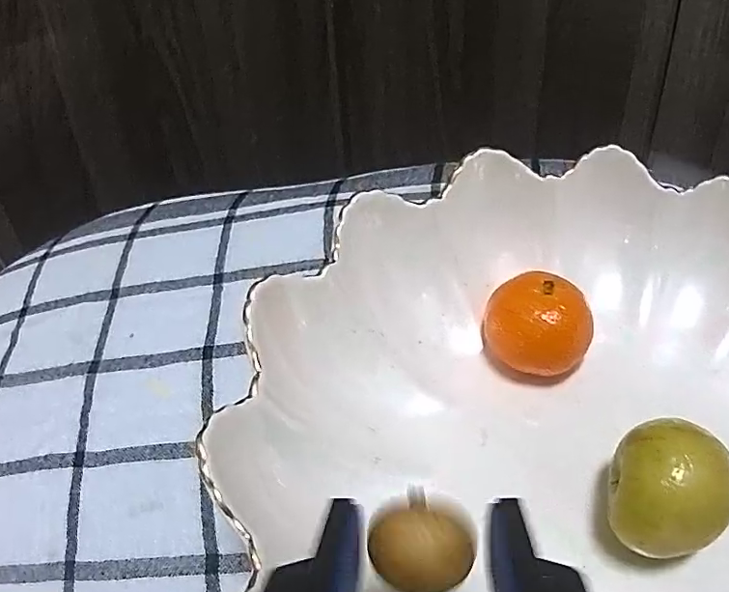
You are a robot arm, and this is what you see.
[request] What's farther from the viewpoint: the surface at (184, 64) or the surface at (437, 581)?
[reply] The surface at (184, 64) is further away.
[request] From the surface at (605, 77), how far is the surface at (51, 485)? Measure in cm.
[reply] It's about 51.5 cm.
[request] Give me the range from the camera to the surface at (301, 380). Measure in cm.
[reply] Close to 20.7 cm.
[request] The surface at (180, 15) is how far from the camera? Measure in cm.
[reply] Roughly 49.6 cm.
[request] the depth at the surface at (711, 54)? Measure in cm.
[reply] The surface at (711, 54) sits about 39.8 cm away.
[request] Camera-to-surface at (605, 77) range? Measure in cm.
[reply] Close to 47.9 cm.
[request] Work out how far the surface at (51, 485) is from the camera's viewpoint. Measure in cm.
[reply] Its depth is about 22.4 cm.
